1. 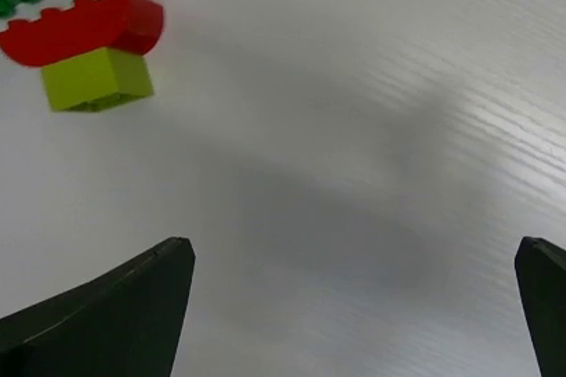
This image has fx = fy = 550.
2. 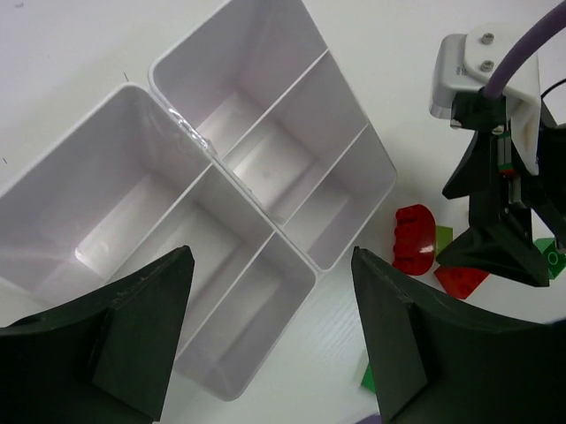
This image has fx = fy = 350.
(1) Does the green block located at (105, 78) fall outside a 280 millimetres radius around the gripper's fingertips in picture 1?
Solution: Nope.
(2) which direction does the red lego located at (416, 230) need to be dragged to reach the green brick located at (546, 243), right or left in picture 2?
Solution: Right.
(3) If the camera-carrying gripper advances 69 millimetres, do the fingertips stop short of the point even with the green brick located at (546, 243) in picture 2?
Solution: Yep.
